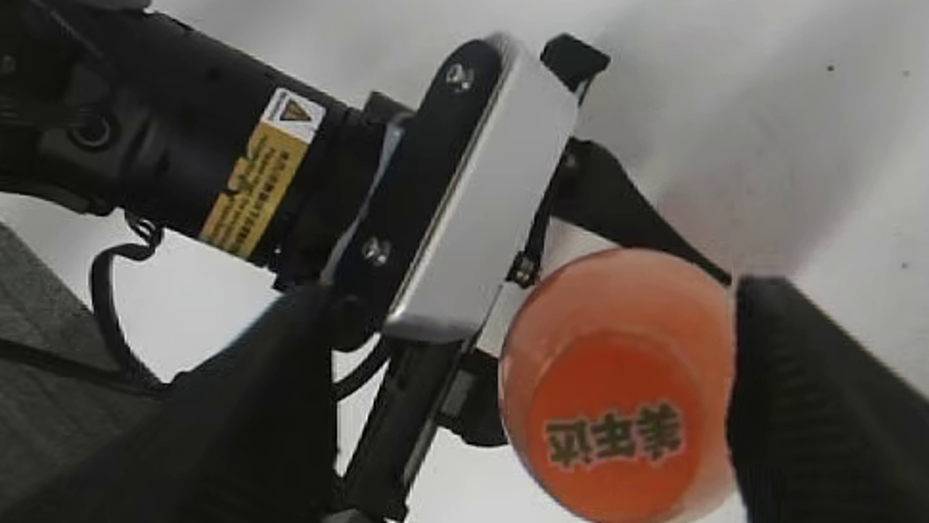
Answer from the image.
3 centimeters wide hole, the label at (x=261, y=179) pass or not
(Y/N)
Y

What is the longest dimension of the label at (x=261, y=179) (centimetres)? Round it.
5 centimeters

